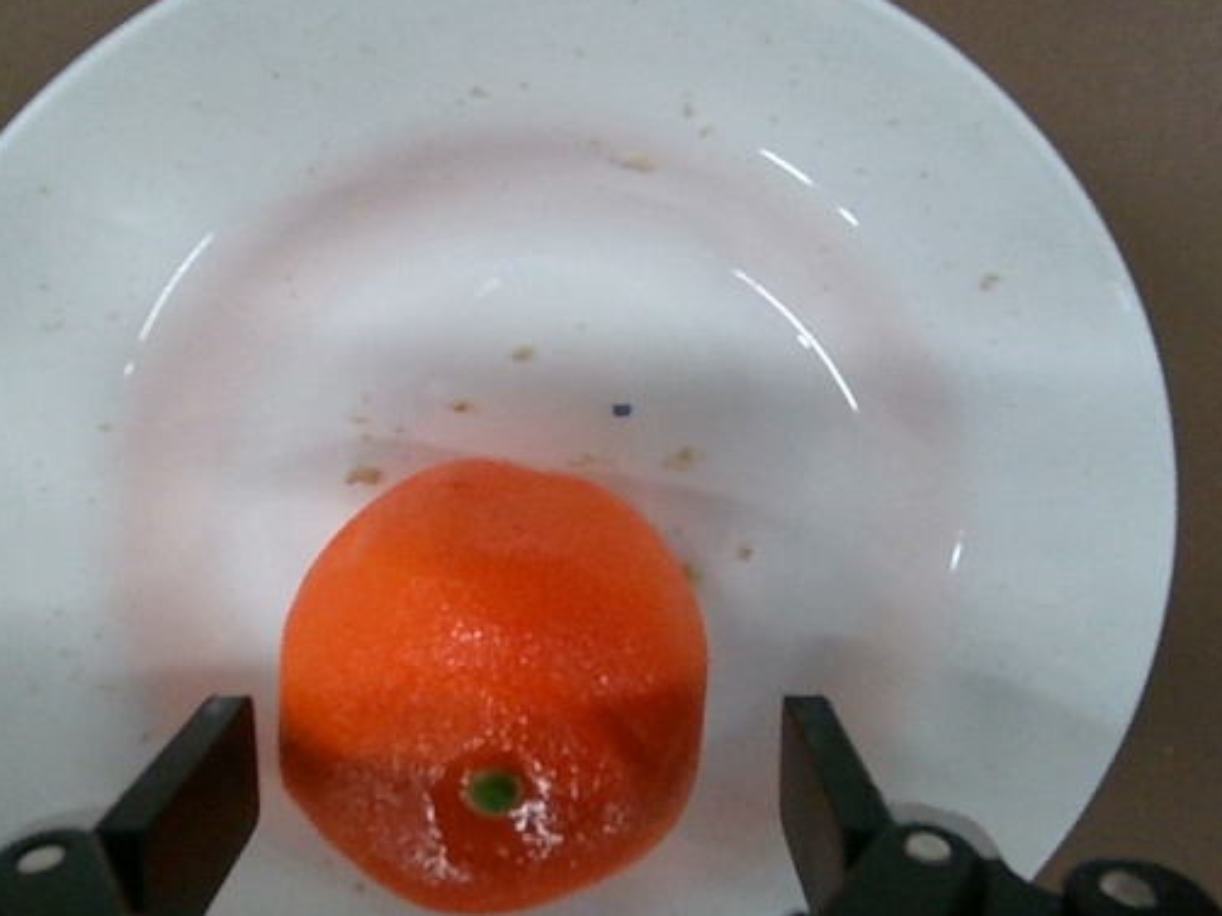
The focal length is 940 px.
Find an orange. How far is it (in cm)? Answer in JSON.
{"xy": [491, 669], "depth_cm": 13.1}
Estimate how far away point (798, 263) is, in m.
0.173
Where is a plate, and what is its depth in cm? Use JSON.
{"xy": [596, 190], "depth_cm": 16.8}
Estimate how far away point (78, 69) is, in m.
0.136
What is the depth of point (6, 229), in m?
0.145
